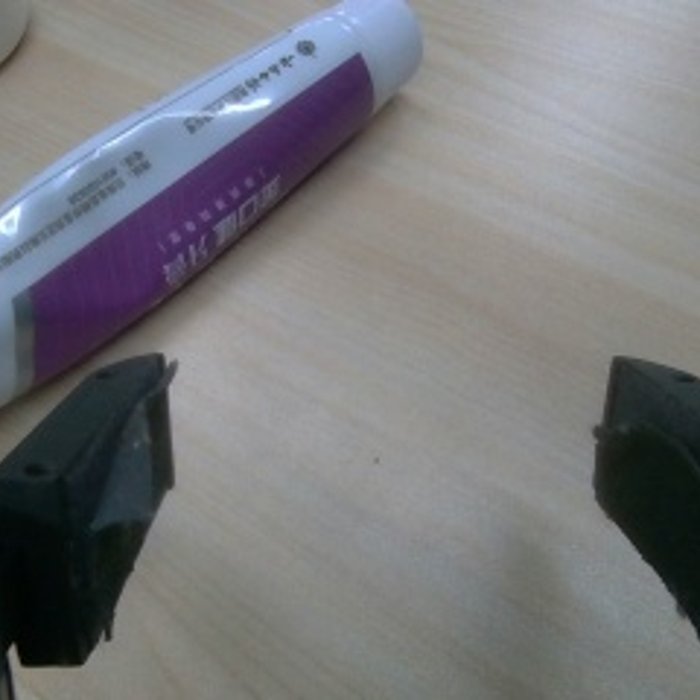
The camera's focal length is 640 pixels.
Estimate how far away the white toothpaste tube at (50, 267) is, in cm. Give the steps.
Real size ≈ 3.3 cm
Edges: (6, 205), (103, 340)
Apparent size = √((103 - 6)² + (340 - 205)²) = 166 px
Distance = focal length × real size / apparent size = 640 × 3.3 / 166 = 12.7 cm
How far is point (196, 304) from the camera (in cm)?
15.3
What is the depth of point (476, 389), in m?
0.14
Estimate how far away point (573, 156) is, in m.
0.17
